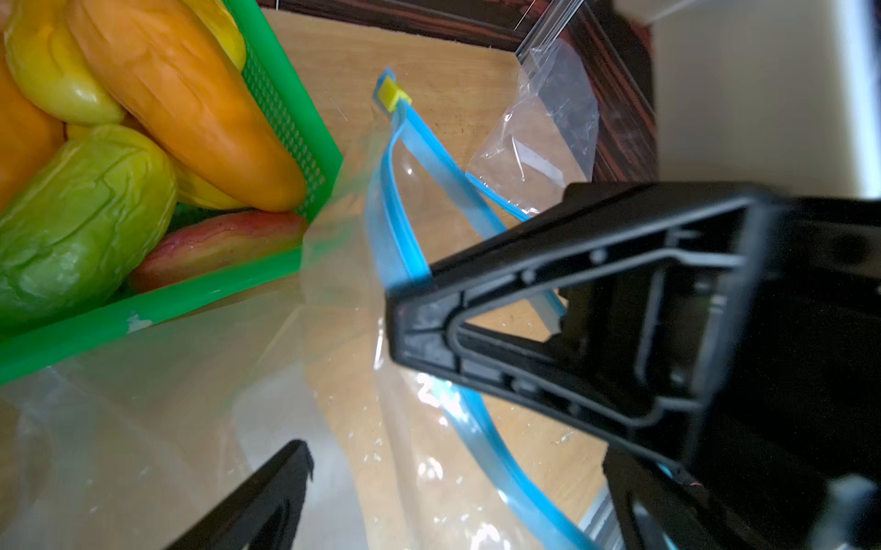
(1) how far ahead along the gripper direction is the mangoes at column 181, row 104
Use cm.
Solution: 15
(2) Tell me whether the mangoes at column 181, row 104 is above or below the gripper axis in the wrist view, and how far. Use cm.
Solution: up 9
